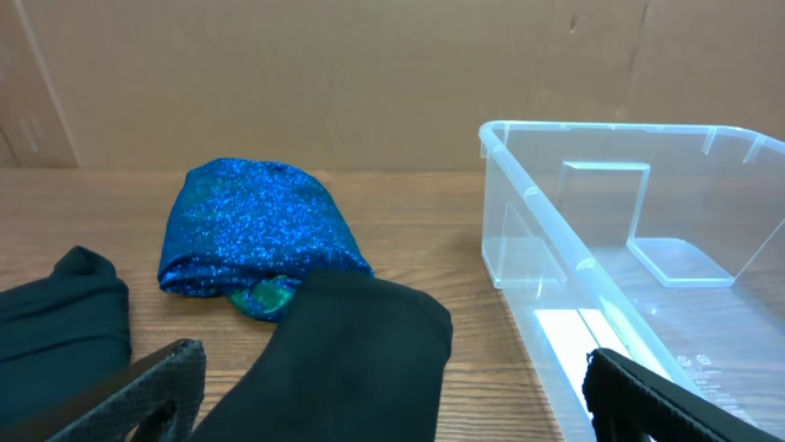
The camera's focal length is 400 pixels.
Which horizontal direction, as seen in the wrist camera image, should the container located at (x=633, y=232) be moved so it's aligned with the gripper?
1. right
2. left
2.
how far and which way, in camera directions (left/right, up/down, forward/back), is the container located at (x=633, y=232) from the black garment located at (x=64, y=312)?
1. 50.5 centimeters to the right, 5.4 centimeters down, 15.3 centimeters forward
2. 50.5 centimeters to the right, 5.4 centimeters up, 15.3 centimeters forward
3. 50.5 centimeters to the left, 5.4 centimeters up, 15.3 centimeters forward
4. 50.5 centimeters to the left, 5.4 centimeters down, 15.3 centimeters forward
2.
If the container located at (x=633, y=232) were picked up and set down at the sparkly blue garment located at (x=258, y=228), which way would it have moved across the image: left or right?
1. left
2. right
1.
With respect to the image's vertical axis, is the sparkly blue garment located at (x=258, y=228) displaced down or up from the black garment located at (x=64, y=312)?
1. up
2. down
1.
